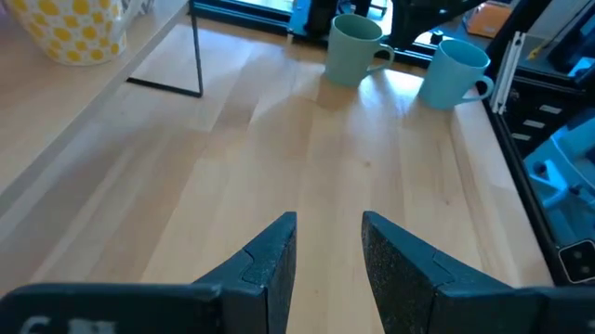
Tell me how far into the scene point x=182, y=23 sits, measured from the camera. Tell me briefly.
61cm or so.

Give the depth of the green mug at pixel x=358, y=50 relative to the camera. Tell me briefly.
Roughly 50cm from the viewpoint.

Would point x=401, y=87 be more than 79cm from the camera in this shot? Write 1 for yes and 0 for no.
0

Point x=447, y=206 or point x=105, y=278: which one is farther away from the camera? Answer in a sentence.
Point x=447, y=206 is the more distant one.

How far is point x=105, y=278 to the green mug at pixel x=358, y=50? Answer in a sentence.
My estimate is 47cm.

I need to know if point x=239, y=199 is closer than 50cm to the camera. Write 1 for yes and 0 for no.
1

